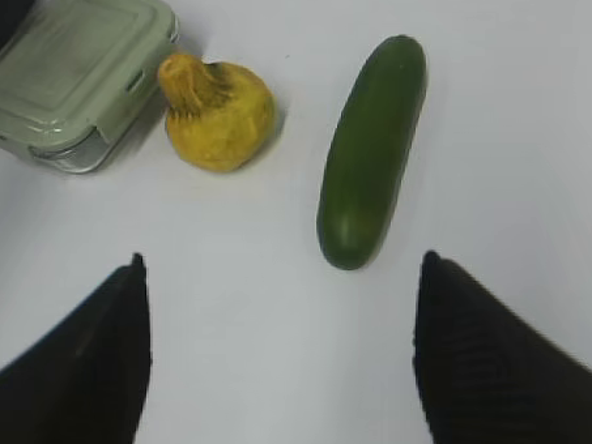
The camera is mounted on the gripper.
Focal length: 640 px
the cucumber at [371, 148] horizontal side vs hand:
right
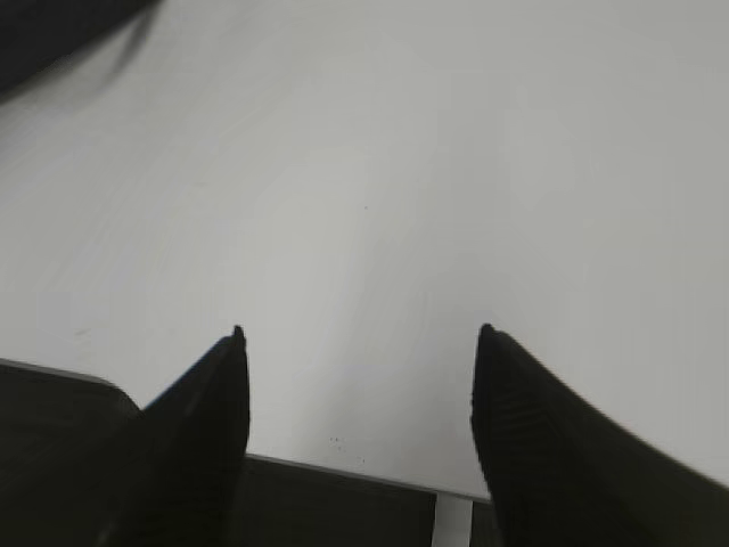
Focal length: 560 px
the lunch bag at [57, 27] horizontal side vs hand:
left
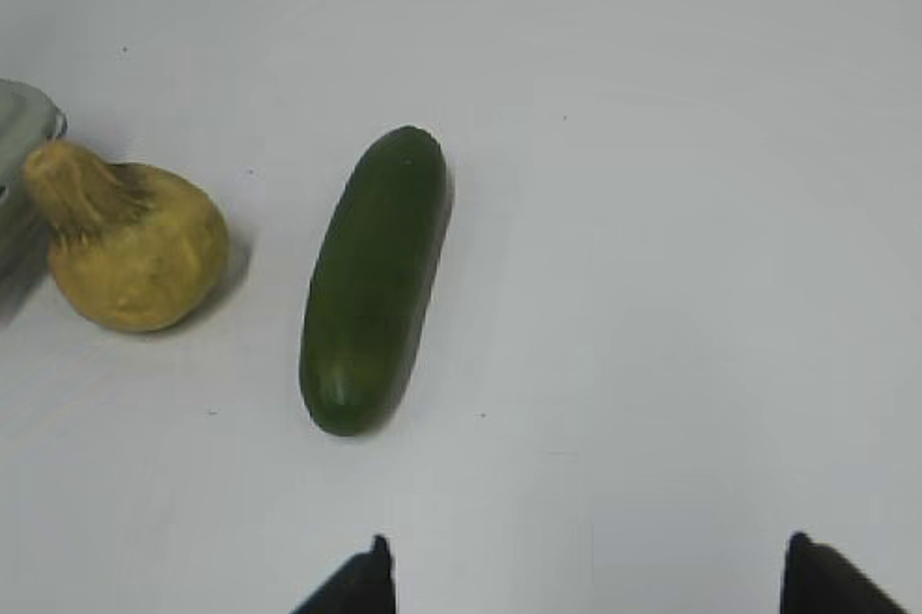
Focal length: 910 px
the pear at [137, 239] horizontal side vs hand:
left
